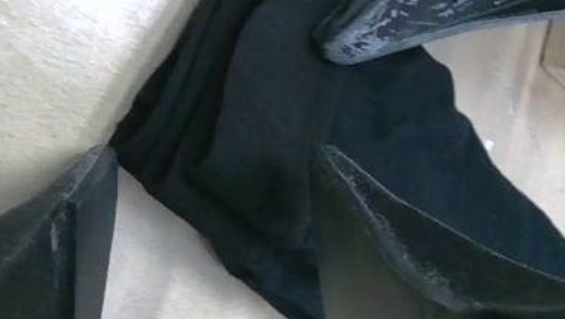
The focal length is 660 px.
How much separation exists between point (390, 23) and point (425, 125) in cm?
4.9

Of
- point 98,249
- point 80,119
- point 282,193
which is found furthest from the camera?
point 282,193

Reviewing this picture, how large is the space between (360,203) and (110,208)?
5.6 cm

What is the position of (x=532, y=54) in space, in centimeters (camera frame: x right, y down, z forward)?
(11.1, -4.7, 29.9)

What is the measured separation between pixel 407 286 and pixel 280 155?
96 millimetres

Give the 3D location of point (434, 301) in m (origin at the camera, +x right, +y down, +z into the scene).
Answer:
(0.015, 0.014, 0.067)

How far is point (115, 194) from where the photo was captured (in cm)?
13.9

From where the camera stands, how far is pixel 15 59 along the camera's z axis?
0.132 m

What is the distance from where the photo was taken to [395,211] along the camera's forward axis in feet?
0.350

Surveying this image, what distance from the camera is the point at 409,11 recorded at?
0.167 meters

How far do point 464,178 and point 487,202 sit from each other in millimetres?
20

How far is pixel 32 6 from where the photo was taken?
13.2 cm

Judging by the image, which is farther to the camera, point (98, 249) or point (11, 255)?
point (98, 249)

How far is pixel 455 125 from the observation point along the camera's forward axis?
219 mm

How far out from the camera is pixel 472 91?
267mm

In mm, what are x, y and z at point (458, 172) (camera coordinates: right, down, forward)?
(59, 4, 228)

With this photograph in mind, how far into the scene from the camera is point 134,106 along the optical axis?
15.5 centimetres

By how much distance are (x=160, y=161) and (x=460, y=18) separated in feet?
0.289

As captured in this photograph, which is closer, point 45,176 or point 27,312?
point 27,312

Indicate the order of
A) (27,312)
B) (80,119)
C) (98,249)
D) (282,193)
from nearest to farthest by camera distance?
(27,312), (98,249), (80,119), (282,193)

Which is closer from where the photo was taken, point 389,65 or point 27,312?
point 27,312

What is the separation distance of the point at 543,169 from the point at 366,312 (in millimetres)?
257

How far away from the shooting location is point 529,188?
318 mm
